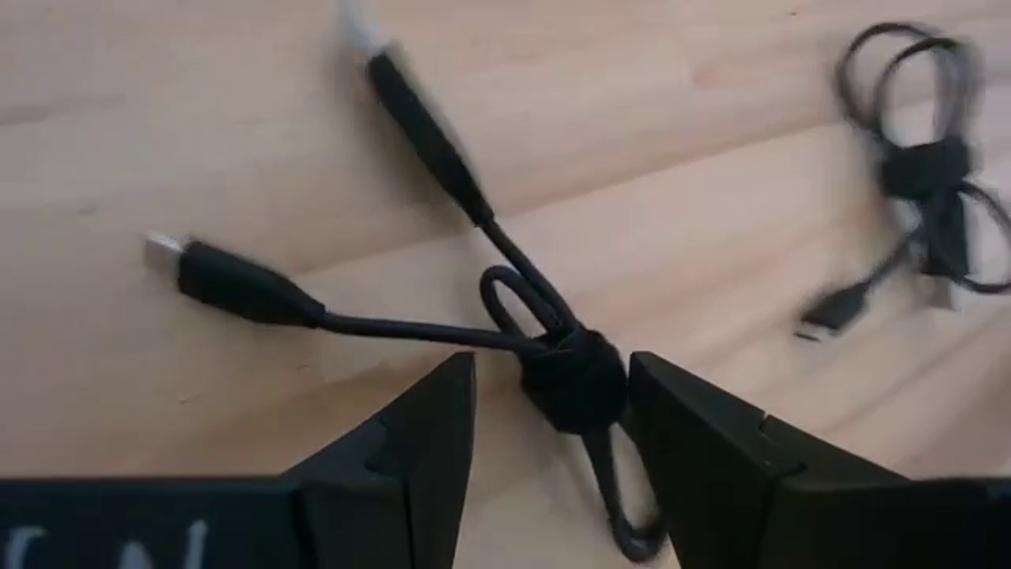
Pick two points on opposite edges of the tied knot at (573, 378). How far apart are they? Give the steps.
True span ~ 2.2 cm
Opposite edges: (566, 336), (583, 433)
Apparent span = sqrt((583 - 566)**2 + (433 - 336)**2) = 98 px
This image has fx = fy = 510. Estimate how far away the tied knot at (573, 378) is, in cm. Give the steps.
Distance from the camera = focal length * true span / apparent span = 510 * 2.2 / 98 = 11.4 cm
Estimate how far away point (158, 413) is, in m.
0.09
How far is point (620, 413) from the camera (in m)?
0.12
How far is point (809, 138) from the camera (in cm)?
17.3
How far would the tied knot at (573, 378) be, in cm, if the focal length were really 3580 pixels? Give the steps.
Distance from the camera = focal length * true span / apparent span = 3580 * 2.2 / 98 = 80.4 cm
